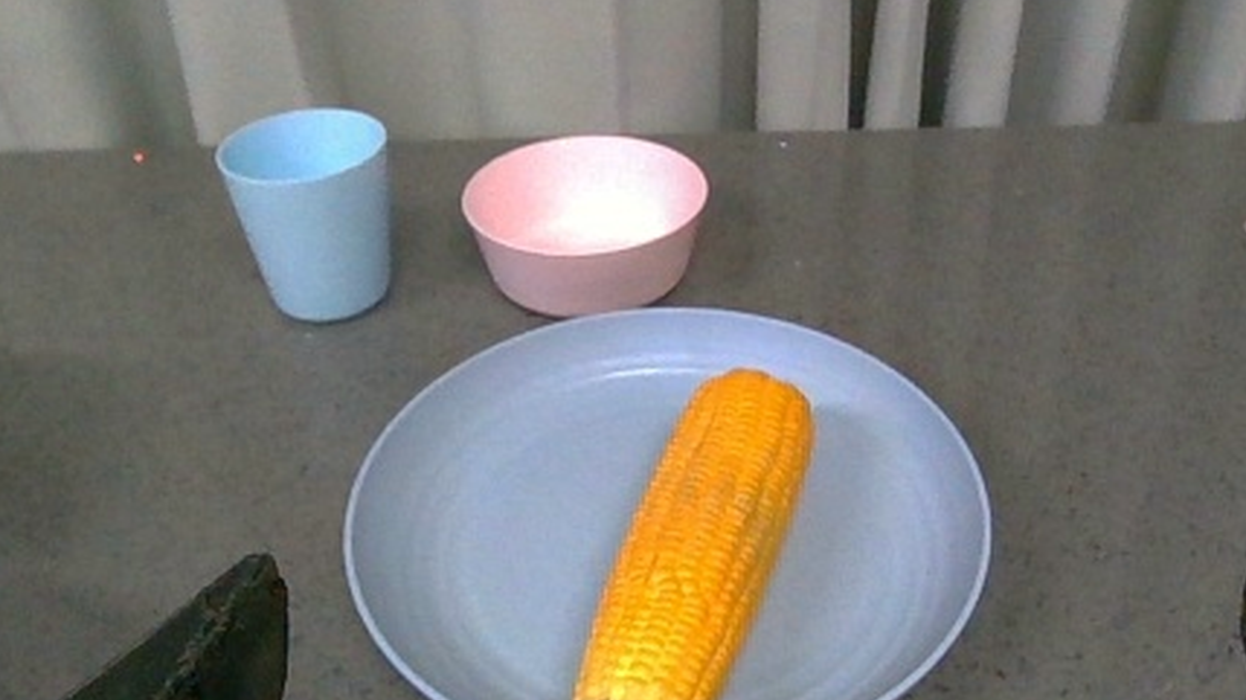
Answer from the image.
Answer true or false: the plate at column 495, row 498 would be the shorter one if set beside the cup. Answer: False.
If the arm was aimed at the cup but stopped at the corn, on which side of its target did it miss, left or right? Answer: Right.
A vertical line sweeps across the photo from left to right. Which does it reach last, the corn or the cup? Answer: The corn.
